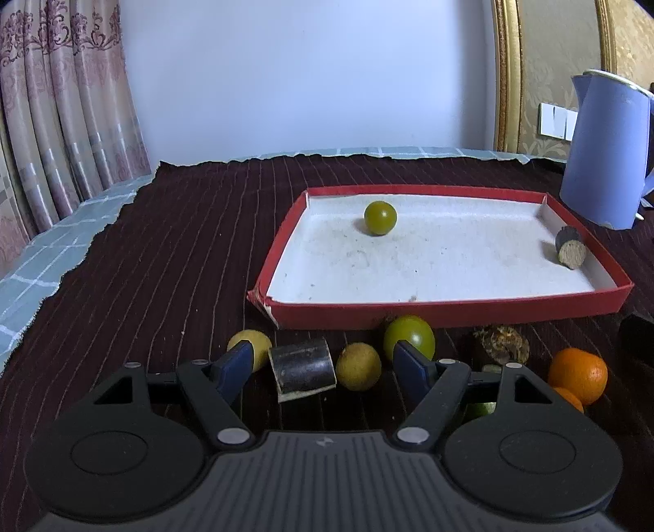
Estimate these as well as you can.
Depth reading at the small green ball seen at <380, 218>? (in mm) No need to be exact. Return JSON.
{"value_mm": 295}
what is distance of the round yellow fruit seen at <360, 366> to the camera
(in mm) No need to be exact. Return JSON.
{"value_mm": 164}
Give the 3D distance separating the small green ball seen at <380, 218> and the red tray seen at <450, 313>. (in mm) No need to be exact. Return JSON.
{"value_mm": 139}
